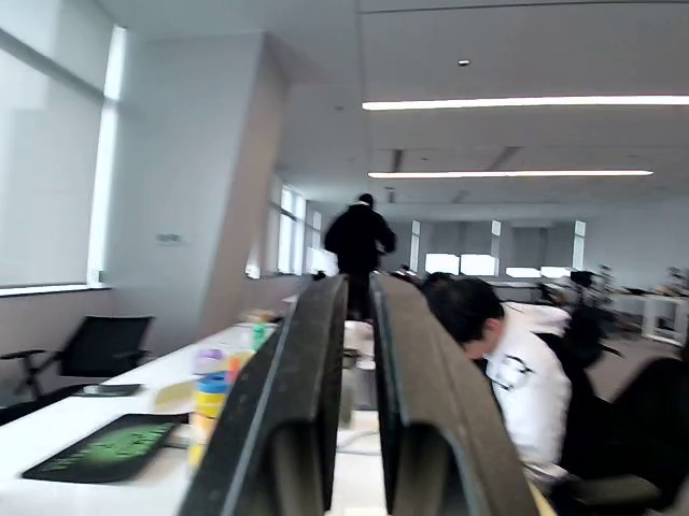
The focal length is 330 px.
camera to point (162,406) distance pls
In centimeters, please.
About 87.9 centimeters from the camera.
What's the 3D distance point (142,370) to point (55,79)? In centimeters, please.
Around 195.3 centimeters.
Give the depth of point (315,350) relative to the camera. In centimeters, please.
Depth: 6.4 centimeters.
I'd like the distance from the camera to point (522,375). In centimeters, please.
I'd estimate 79.9 centimeters.
If I'm looking through this camera, how far away is point (562,387)? In centimeters, please.
79.7 centimeters from the camera.
Say the depth of point (142,370). In centimeters, please.
Looks like 123.1 centimeters.
Determine whether point (121,489) is positioned farther from the camera than point (55,79).
No
